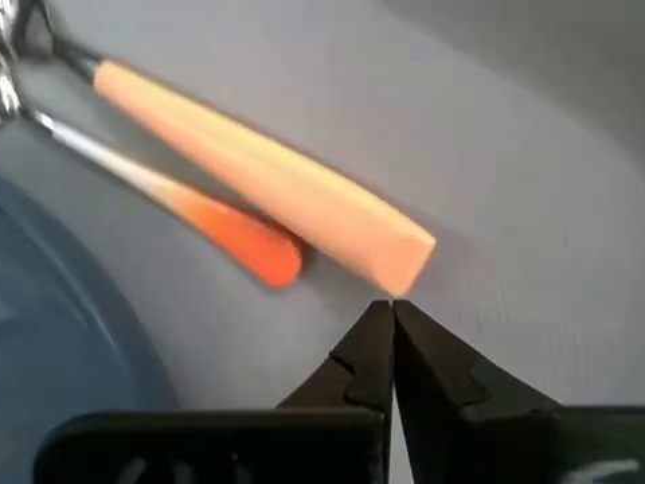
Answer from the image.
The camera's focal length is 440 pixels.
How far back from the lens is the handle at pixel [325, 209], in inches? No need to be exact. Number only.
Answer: 4
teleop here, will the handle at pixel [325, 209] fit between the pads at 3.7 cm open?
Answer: yes
